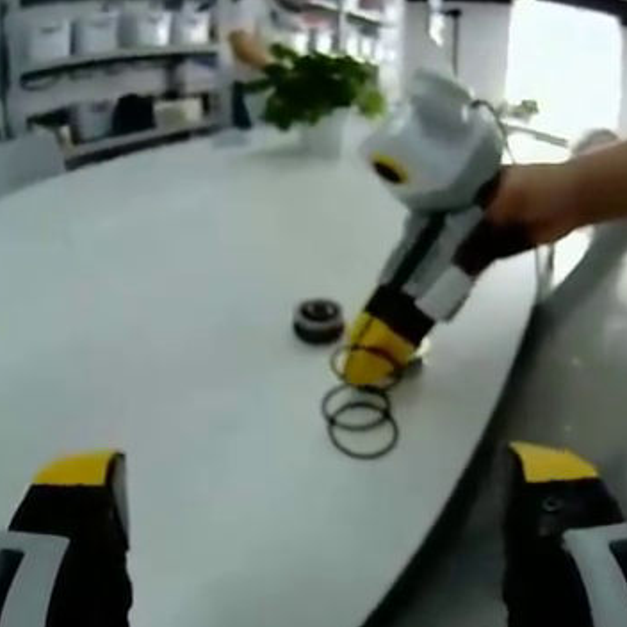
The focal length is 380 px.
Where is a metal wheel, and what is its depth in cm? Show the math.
Position in the image: (317, 321)
Edge pixels: (293, 321), (342, 321)
Span in the image = 342 - 293 = 49 px
Actual span ≈ 3.9 cm
Depth = focal length · actual span / span in the image = 380 · 3.9 / 49 = 30.2 cm
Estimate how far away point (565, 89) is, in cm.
349.1
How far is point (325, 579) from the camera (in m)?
0.14
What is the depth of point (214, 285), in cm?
37.7
